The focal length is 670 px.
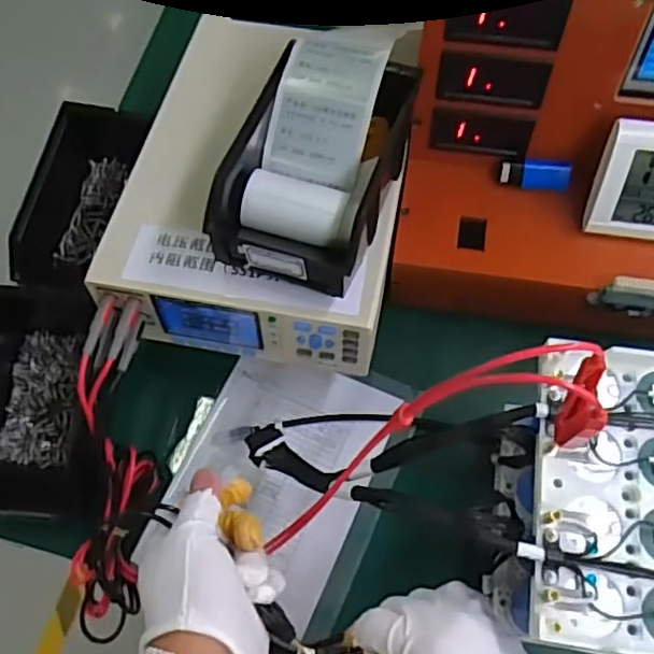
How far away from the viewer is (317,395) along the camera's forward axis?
0.591m

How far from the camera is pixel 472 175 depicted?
0.560 metres

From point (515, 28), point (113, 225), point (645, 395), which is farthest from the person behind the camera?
point (113, 225)

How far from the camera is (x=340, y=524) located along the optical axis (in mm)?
539

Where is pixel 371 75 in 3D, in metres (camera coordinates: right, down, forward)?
(0.032, -0.182, 0.489)

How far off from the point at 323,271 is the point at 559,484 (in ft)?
0.653

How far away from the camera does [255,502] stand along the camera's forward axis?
0.551 meters

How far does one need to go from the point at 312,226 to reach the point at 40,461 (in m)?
0.306

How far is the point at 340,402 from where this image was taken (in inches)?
23.18

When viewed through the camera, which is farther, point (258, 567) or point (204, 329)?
point (204, 329)

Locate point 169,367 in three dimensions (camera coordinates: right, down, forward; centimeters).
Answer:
(-13.8, 3.5, 59.2)

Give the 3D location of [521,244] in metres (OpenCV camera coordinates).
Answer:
(0.156, -0.066, 0.541)

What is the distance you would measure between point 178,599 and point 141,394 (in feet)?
0.856

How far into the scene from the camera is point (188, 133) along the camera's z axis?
564 millimetres

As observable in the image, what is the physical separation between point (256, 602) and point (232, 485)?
7.6cm

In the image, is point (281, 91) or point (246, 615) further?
point (281, 91)

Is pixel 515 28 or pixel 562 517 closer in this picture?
pixel 562 517

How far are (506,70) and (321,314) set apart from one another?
0.732 ft

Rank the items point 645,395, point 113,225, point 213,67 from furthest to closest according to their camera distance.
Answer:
point 213,67, point 113,225, point 645,395

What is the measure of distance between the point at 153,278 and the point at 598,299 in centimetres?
34.0

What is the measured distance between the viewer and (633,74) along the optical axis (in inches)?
18.90

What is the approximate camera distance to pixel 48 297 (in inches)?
26.58

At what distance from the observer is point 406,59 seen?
19.60 inches
